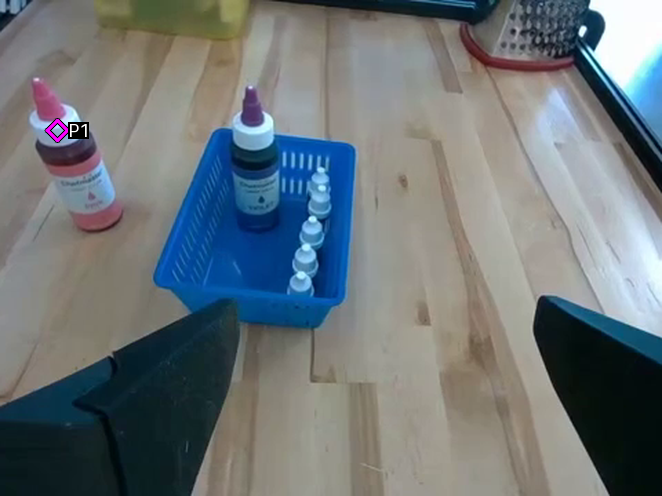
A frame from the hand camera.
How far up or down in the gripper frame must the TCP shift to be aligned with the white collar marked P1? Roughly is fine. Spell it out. up: twenty-six millimetres
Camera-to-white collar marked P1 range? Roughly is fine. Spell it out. two hundred eighty-one millimetres
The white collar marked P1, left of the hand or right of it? left
